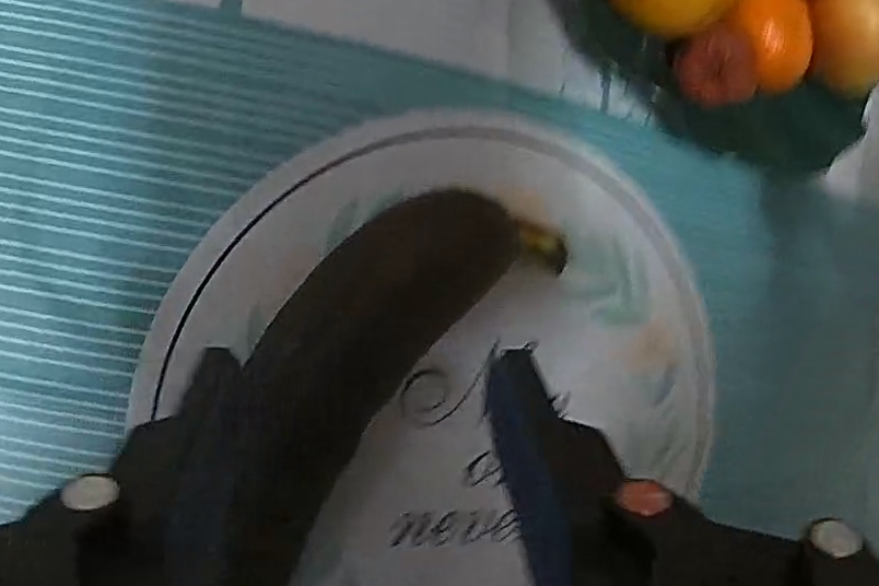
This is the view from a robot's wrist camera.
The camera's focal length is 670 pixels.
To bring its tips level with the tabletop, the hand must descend 4.8 centimeters.
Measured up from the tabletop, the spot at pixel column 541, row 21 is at 0.0 centimeters.
